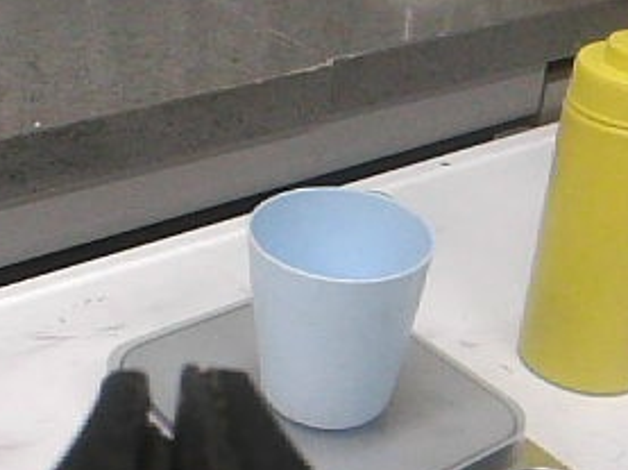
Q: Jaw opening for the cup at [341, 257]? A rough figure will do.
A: roughly 6 cm
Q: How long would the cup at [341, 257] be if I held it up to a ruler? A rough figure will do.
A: roughly 10 cm
